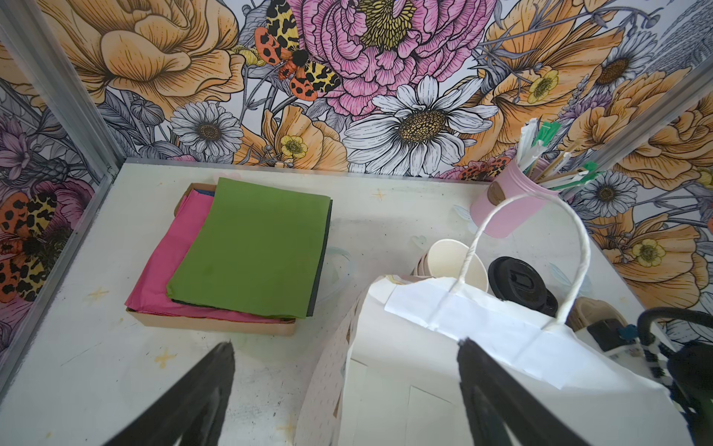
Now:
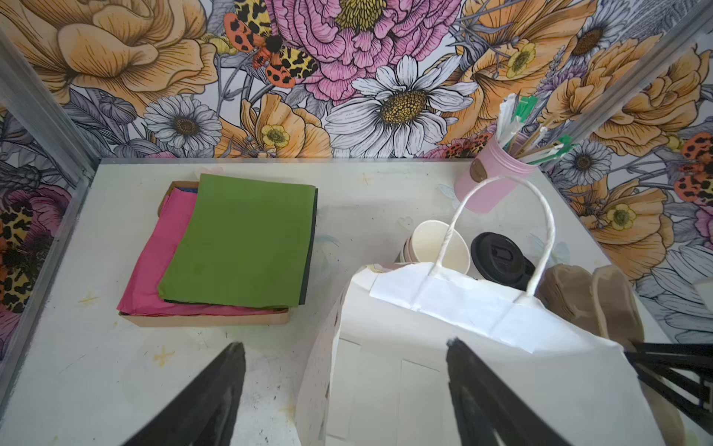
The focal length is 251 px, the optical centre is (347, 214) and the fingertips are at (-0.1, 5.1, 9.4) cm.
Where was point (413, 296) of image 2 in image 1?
[432, 313]
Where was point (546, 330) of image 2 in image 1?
[577, 364]
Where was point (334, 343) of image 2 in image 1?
[348, 356]
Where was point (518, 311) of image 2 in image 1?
[546, 339]
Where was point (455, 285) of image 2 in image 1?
[478, 305]
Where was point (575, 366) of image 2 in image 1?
[610, 408]
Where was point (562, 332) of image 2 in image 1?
[596, 367]
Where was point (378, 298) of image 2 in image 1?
[393, 313]
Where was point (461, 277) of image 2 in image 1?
[484, 296]
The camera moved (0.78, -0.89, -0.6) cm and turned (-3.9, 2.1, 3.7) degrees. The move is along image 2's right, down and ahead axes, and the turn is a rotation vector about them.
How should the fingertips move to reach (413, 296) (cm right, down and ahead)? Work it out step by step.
Same point in image 1: (432, 313)
Lens distortion: small
Without the rotation = (432, 313) rotated by (3.9, -2.1, -3.7) degrees = (425, 288)
Parallax in x = 425 - 413 = 12 px
Pixels from centre = 425 - 347 = 78 px
Depth = (focal length * move right - pixels from centre * move ahead) / parallax = (251 * 0.78 - 78 * (-0.6)) / 12 = (195.78 - (-46.8)) / 12 = 242.58 / 12 = 20.2 cm
Right of the camera ≈ 5.3 cm
Down from the camera ≈ 6.2 cm
Offset = (right, down, depth) - fingertips = (5.3, 6.2, 20.2) - (-0.1, 5.1, 9.4) = (5.4, 1.1, 10.8) cm
Would closing now pinch that exact spot? no
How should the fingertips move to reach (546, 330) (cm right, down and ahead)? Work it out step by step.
Same point in image 1: (577, 364)
Lens distortion: small
Without the rotation = (577, 364) rotated by (3.9, -2.1, -3.7) degrees = (561, 324)
Parallax in x = 561 - 546 = 15 px
Pixels from centre = 561 - 347 = 214 px
Depth = (focal length * move right - pixels from centre * move ahead) / parallax = (251 * 0.78 - 214 * (-0.6)) / 15 = (195.78 - (-128.4)) / 15 = 324.18 / 15 = 21.6 cm
Right of the camera ≈ 17.2 cm
Down from the camera ≈ 9.4 cm
Offset = (right, down, depth) - fingertips = (17.2, 9.4, 21.6) - (-0.1, 5.1, 9.4) = (17.3, 4.3, 12.2) cm
Would closing now pinch that exact spot? no
